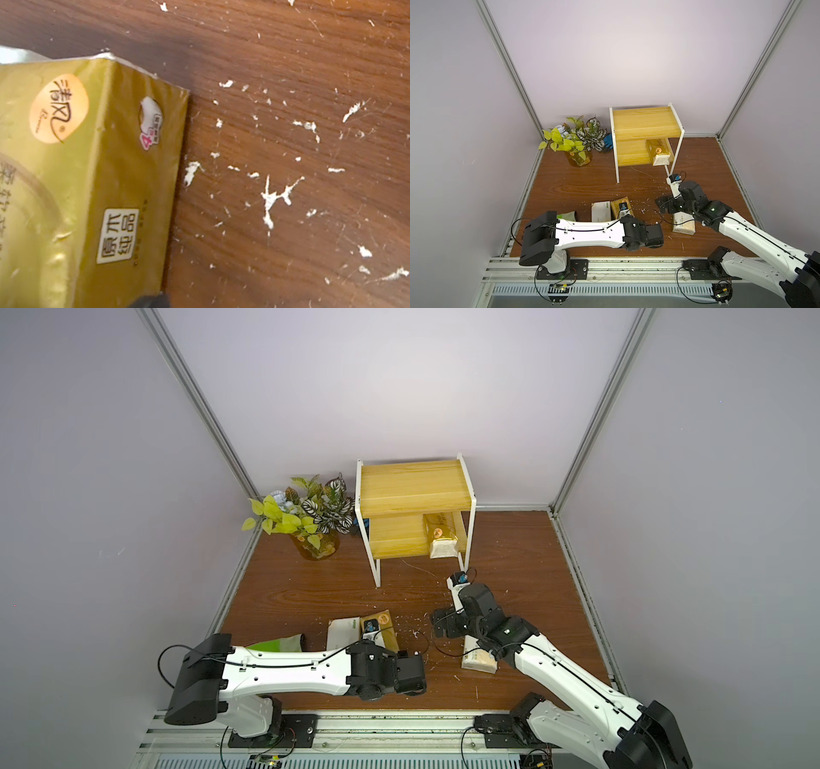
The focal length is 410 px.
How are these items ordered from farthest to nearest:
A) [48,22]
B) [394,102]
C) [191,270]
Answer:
1. [48,22]
2. [191,270]
3. [394,102]

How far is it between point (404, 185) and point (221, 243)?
11.4cm

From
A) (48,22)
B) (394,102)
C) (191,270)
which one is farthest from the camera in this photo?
(48,22)

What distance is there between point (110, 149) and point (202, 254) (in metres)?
0.084

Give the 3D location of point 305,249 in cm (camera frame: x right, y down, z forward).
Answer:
(5.7, 5.0, 23.4)

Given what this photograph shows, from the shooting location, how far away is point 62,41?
36.5 cm

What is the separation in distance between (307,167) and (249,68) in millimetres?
74

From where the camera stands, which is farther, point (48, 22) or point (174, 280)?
point (48, 22)

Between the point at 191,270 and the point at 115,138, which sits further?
the point at 191,270

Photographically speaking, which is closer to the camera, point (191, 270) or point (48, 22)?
point (191, 270)

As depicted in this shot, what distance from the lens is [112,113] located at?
0.228 m

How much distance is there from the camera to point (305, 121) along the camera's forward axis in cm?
24.2

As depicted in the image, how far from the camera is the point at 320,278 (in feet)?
0.745

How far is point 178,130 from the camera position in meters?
0.271

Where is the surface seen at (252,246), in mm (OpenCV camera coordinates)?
(30, 50, 252)

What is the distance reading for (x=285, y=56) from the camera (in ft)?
0.838

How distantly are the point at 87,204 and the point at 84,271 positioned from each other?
0.092 feet

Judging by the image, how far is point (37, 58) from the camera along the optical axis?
0.291 m

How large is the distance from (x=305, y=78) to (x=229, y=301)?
0.129 metres

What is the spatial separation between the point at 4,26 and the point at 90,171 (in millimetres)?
241

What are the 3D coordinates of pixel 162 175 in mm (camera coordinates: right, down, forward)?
(-21, 10, 260)

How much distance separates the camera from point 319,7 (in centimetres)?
24.7

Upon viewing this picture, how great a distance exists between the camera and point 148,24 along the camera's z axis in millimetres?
322
